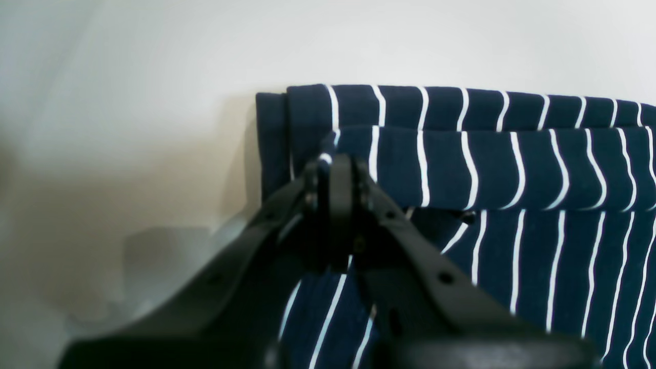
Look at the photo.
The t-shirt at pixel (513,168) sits 15 cm from the camera.
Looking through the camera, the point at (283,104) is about 14 cm away.
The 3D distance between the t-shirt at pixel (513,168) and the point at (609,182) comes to 6 cm.
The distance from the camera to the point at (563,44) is 17 cm.
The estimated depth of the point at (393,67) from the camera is 16 cm.
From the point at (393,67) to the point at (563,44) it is 11 cm.
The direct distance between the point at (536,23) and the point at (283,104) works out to 16 cm.
